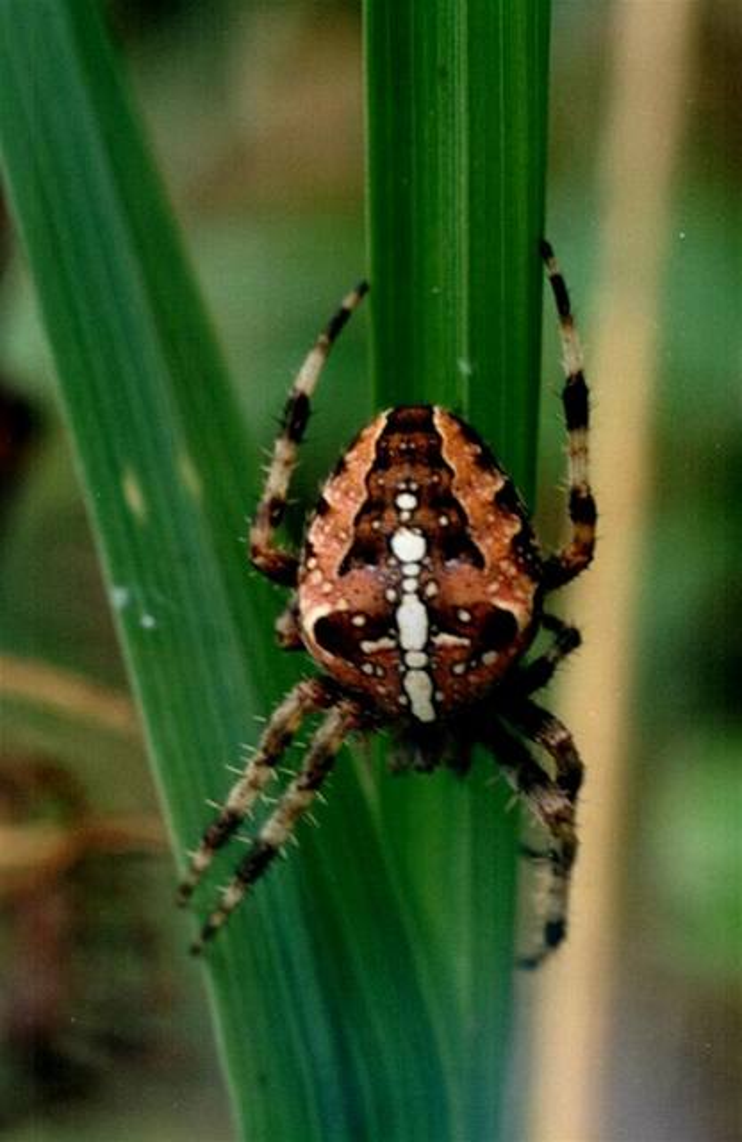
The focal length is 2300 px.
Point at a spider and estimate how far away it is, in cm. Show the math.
Pixel: (414, 618)
Opposite edges: (200, 950), (543, 243)
Apparent size = √((543 − 200)² + (950 − 243)²) = 786 px
Actual size ≈ 3.2 cm
Depth = focal length × actual size / apparent size = 2300 × 3.2 / 786 = 9.4 cm
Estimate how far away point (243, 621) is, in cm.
9.3
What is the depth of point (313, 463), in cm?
12.5
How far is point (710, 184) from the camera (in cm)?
12.6
